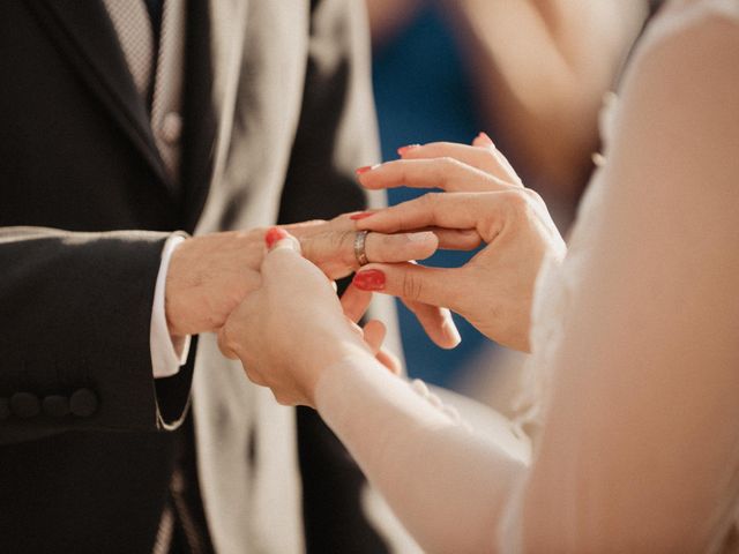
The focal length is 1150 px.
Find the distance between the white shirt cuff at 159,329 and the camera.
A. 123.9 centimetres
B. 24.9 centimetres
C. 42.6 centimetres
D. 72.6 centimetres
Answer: D
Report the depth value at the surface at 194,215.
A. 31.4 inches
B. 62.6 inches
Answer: A
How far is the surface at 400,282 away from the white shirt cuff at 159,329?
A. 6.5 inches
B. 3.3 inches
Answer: A
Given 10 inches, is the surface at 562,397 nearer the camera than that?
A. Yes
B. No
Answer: B
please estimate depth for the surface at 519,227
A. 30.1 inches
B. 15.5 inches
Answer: A
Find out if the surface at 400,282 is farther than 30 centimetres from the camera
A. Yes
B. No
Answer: A
